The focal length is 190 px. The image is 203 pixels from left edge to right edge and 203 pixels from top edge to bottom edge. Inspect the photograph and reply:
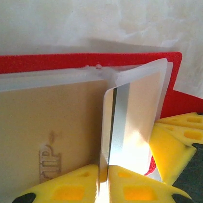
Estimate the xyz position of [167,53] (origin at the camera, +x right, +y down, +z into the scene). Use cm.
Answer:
(4.3, -3.1, 12.3)

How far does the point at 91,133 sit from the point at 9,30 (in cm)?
5.3

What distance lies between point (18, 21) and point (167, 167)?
0.11 m

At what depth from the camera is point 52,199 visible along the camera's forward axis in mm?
63

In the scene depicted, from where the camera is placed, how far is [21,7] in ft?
0.20

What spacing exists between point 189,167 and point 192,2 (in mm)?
107

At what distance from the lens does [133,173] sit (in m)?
0.08

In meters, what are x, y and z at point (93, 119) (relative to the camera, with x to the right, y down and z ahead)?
(-0.004, 0.008, 0.087)

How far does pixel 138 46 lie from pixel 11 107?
7.5cm

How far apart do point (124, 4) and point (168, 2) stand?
0.04 meters

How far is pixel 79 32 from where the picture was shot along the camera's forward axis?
79 millimetres

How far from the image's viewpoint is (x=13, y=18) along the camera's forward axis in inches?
2.44

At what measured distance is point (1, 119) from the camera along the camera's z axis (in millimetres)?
60

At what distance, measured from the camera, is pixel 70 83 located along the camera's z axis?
0.240 feet

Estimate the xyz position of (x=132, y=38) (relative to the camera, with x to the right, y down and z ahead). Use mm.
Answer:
(16, -34, 101)

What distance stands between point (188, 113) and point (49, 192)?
0.396 ft

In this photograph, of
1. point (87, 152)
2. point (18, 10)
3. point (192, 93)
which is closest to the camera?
point (18, 10)

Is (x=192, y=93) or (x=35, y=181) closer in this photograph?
(x=35, y=181)

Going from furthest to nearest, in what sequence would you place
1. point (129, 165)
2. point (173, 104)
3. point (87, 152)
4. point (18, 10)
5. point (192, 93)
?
point (192, 93) > point (173, 104) > point (129, 165) > point (87, 152) > point (18, 10)

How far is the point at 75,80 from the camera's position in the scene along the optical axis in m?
0.07

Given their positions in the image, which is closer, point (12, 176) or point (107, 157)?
point (12, 176)

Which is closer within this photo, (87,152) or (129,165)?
(87,152)

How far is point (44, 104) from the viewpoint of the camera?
68 millimetres
